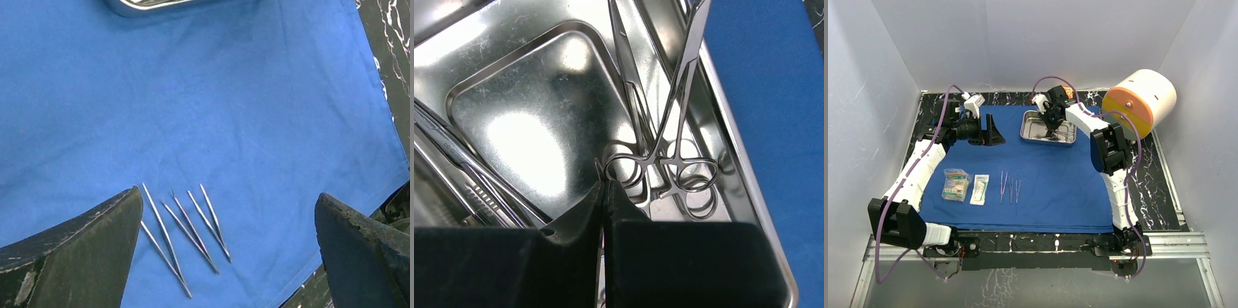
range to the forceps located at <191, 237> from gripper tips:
224 mm
